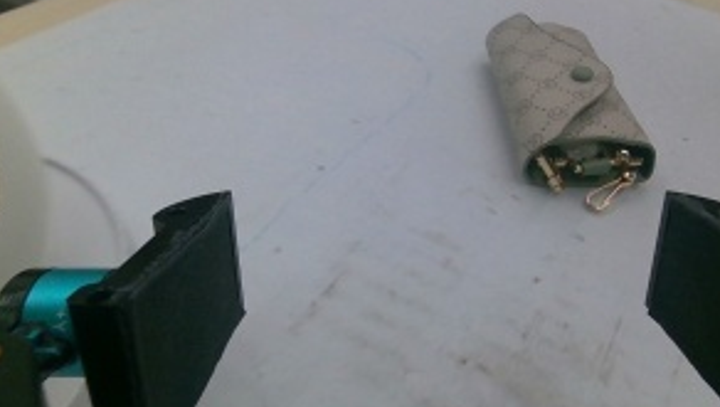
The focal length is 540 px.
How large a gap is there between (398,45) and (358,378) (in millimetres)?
215

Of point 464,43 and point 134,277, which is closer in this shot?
point 134,277

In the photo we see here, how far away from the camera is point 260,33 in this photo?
1.066 ft

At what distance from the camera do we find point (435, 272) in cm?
20.7

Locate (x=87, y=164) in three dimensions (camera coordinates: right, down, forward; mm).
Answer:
(-119, -17, 241)

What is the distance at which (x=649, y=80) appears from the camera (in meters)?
0.307

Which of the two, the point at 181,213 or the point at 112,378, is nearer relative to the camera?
the point at 112,378

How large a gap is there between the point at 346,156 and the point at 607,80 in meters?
0.126

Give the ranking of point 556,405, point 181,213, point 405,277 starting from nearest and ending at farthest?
1. point 181,213
2. point 556,405
3. point 405,277

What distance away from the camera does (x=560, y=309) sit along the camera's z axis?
0.197 metres

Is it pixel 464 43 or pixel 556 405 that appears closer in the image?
pixel 556 405

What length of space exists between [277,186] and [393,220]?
0.053 m

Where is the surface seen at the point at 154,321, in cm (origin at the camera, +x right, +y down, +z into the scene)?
(-2.7, 1.6, 7.3)

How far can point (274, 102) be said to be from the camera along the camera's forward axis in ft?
0.912

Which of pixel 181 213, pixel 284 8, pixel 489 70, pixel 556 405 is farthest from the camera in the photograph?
pixel 284 8

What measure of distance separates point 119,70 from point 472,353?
0.235m

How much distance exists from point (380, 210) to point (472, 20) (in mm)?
182

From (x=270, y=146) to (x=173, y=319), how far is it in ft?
0.592

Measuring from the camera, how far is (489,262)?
0.697 ft

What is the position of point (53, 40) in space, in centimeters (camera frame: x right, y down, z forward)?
(-17.3, -9.2, 31.4)

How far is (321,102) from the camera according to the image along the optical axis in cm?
28.0

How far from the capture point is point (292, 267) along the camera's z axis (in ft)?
0.671

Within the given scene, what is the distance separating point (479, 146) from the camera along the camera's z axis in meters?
0.260
